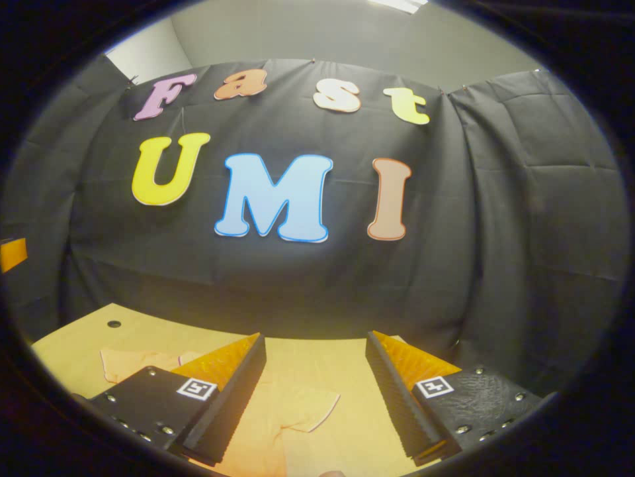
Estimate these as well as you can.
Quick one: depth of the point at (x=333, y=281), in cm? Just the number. 65.2
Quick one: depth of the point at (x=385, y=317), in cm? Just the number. 67.6
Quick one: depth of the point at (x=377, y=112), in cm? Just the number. 73.2
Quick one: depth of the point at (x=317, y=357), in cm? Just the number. 50.2
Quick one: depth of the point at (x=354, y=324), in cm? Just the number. 65.7
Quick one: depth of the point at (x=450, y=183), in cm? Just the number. 69.5
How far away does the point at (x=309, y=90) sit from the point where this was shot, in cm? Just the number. 72.1
